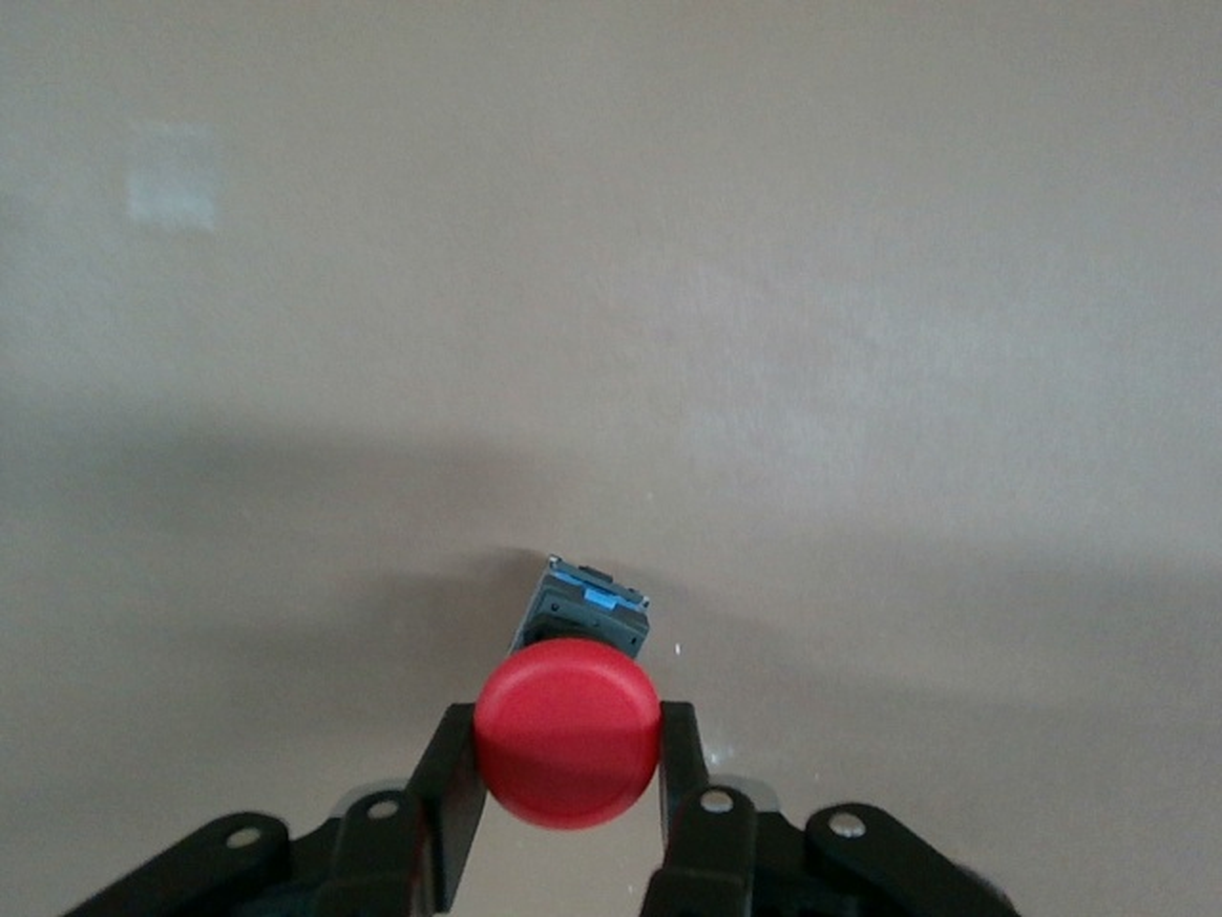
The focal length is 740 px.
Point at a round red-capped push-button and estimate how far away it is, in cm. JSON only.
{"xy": [566, 711], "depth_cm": 15.0}
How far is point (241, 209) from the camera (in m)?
0.218
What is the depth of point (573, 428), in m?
0.231
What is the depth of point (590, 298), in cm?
22.8
